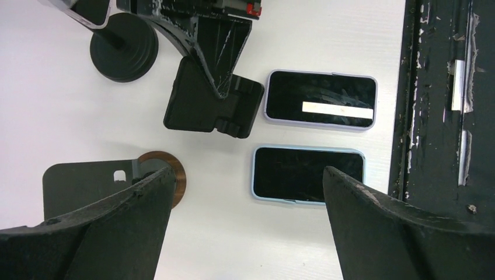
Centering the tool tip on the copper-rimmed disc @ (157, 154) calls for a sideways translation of 14 cm to the left.
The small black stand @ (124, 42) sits 36 cm from the gripper's fingertips.
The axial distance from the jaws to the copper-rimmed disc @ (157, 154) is 15 cm.
